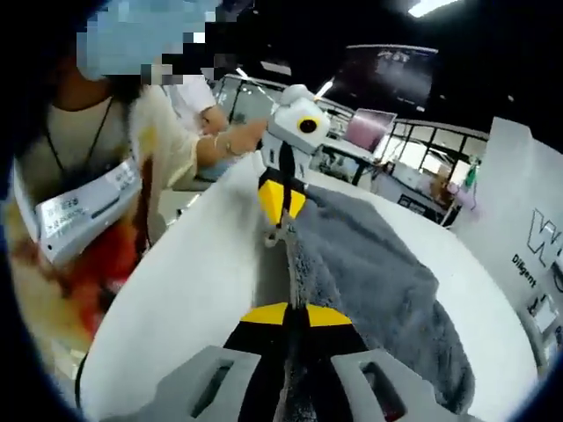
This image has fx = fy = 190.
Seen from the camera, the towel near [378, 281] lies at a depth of 22.5 cm.
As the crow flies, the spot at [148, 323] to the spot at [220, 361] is 10.8 cm.
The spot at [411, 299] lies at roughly 20.3 cm from the camera.
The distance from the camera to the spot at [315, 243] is 26.8 cm.
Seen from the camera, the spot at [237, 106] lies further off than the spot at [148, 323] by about 500.4 cm.
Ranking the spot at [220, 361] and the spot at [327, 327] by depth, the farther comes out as the spot at [327, 327].
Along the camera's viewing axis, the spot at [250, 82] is 471.3 cm out.
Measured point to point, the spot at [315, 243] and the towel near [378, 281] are 10.7 cm apart.
